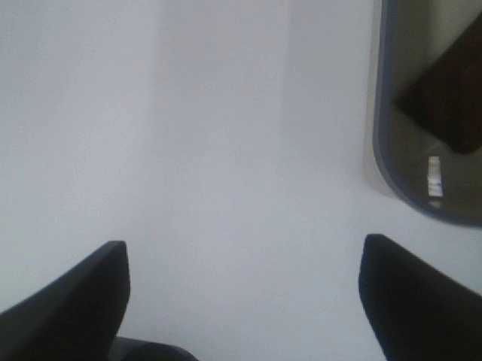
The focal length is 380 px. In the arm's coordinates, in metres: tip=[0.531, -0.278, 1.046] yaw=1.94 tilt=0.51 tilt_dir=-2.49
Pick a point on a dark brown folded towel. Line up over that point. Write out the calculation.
Dark brown folded towel: pixel (444, 105)
Where the gripper would land: (275, 228)
Gap right in the picture: about 0.168 m
Gap up in the picture: about 0.125 m
Picture right, in the arm's axes = (cos(yaw), sin(yaw)) = (cos(1.94), sin(1.94)) = (-0.361, 0.933)
Picture up, in the arm's axes = (-sin(yaw), cos(yaw)) = (-0.933, -0.361)
Move = gap right * picture right + gap up * picture up = 0.168 * (-0.361, 0.933) + 0.125 * (-0.933, -0.361) = (-0.177, 0.112) m
Goal = tip + move = (0.531, -0.278) + (-0.177, 0.112) = (0.354, -0.166) m
Distance to move = sqrt((-0.177)^2 + 0.112^2) = 0.209 m
Lined up already (within 0.02 m)? 0.209 >= 0.02, so no
